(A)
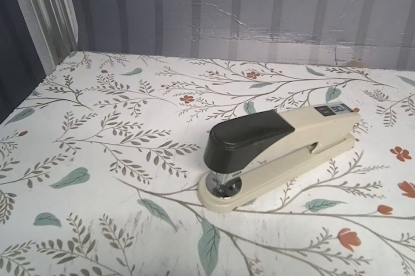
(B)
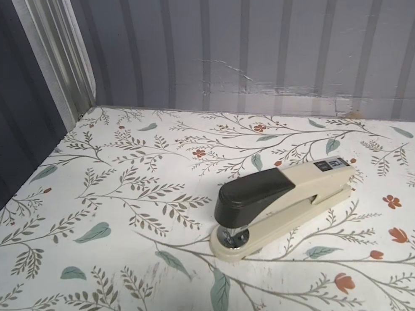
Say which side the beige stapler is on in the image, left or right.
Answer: right
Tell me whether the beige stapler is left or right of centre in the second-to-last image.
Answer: right
